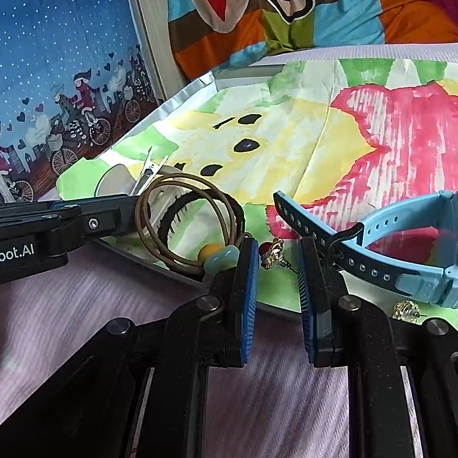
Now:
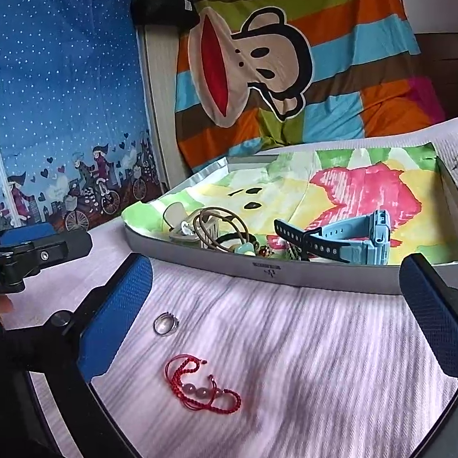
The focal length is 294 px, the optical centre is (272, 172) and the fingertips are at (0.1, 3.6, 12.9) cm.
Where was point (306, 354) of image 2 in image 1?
out of view
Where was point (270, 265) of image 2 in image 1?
[268, 311]
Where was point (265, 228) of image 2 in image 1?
[264, 189]
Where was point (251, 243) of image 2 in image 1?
[236, 243]
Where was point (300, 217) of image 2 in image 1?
[320, 169]
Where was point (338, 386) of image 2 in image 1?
out of view
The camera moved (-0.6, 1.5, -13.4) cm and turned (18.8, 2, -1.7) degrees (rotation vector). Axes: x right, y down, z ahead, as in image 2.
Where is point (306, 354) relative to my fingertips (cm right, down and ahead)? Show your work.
Same point in image 1: out of view, so can't triangulate
Depth by eye ≈ 16.1 cm
Right of the camera ≈ 2.2 cm
Down from the camera ≈ 11.6 cm
Offset = (right, down, depth) - fingertips = (2.2, 11.6, 16.1) - (0.1, 3.6, 12.9) = (2.1, 8.0, 3.2) cm
Would the fingertips close on that exact spot? no
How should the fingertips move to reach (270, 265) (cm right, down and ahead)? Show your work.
Same point in image 1: (268, 311)
Lens distortion: significant, but it mostly cancels in the depth
Without the rotation = (268, 311) rotated by (-18.8, -2, 1.7) degrees = (248, 457)
Shift in y = 457 - 265 = 192 px
Pixels from centre = 457 - 172 = 285 px
Depth = (focal length · move down - pixels from centre · move ahead) / shift = (294 · 1.5 - 285 · (-13.4)) / 192 = (441 - (-3819)) / 192 = 4260 / 192 = 22.2 cm
Right of the camera ≈ -0.2 cm
Down from the camera ≈ 7.3 cm
Offset = (right, down, depth) - fingertips = (-0.2, 7.3, 22.2) - (0.1, 3.6, 12.9) = (-0.3, 3.7, 9.3) cm
Would the fingertips close on that exact spot? no
